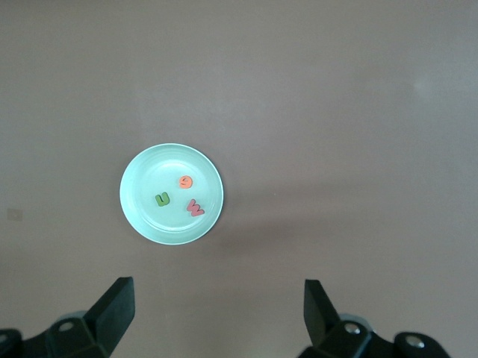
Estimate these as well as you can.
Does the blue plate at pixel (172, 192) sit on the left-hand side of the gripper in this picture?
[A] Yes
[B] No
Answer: [A]
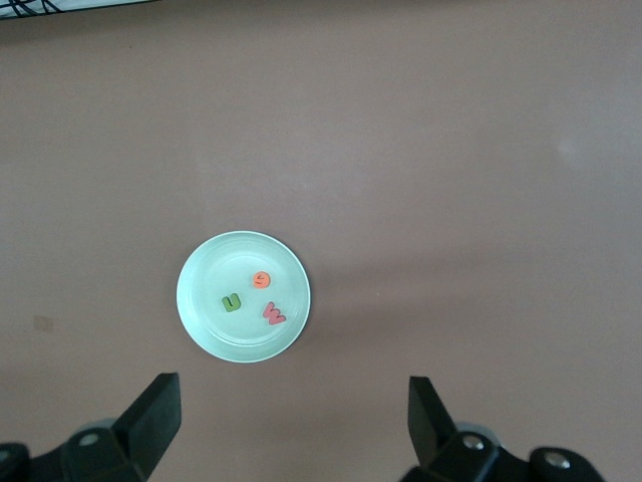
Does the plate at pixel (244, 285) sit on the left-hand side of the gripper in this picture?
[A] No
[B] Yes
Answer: [B]
